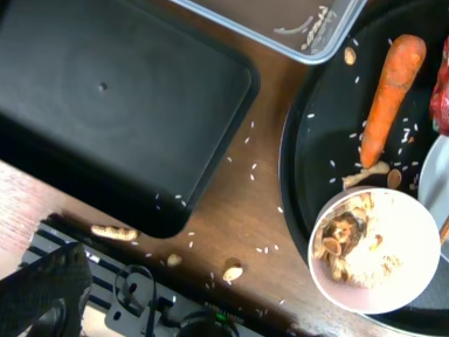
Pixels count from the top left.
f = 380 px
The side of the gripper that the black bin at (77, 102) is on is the left.
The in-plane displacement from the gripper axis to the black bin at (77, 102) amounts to 19.5 cm left and 6.8 cm down.
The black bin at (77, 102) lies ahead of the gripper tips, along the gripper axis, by 27.1 cm.
